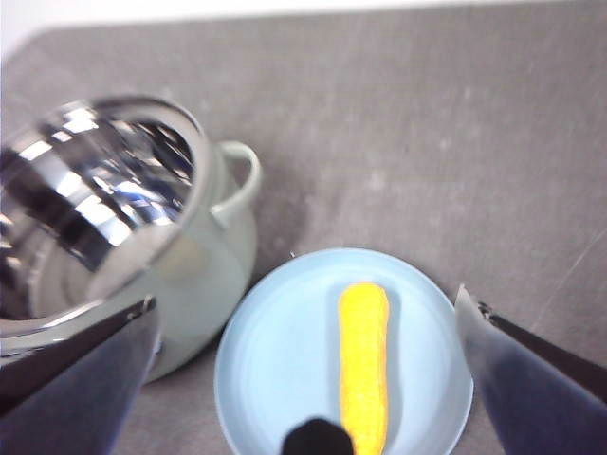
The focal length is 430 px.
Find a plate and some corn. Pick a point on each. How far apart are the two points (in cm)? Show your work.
Plate: pixel (277, 367), depth ≈ 35.8 cm
Corn: pixel (363, 302), depth ≈ 34.0 cm
Gap across the image ≈ 9.0 cm
Depth gap = 35.8 - 34.0 = 1.8 cm
Total distance = √(gap across the image² + depth gap²) = √(9.0² + 1.8²) = 9.2 cm
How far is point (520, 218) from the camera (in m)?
0.400
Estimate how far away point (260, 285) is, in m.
0.385
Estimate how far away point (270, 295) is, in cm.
38.7
